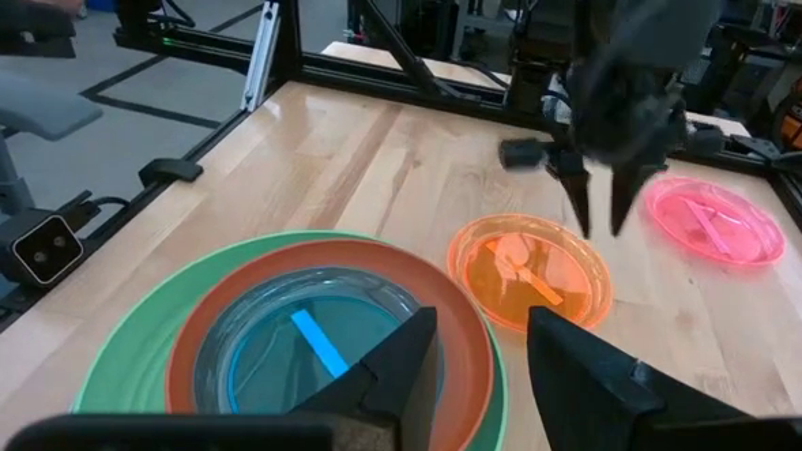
[request] You're trying to reach the red-orange plate at column 376, row 258. Move left or right?
[reply] Going by the photo, left.
[request] Which way must you shift to be aligned with the small orange plate at column 522, row 265: left or right?
[reply] Confirmed: right.
[request] remaining end effector advance to the small orange plate at column 522, row 265? [centimeters] Roughly is fine.
[reply] Around 31 cm forward.
[request] At what distance from the camera does the red-orange plate at column 376, row 258 appear? [centimeters] Roughly is fine.
[reply] Close to 34 cm.
